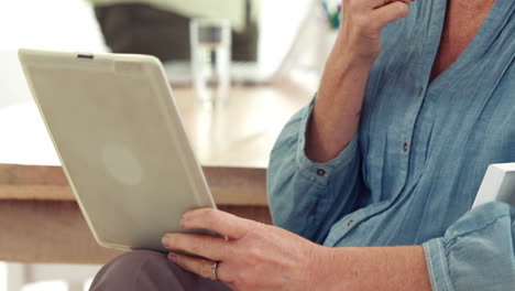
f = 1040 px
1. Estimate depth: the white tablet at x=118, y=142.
40.8 inches.
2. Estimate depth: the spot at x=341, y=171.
47.4 inches.
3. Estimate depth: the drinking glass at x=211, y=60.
84.4 inches.
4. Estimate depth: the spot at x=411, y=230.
44.9 inches.
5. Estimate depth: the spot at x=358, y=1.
44.6 inches.
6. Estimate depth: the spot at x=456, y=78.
44.0 inches.
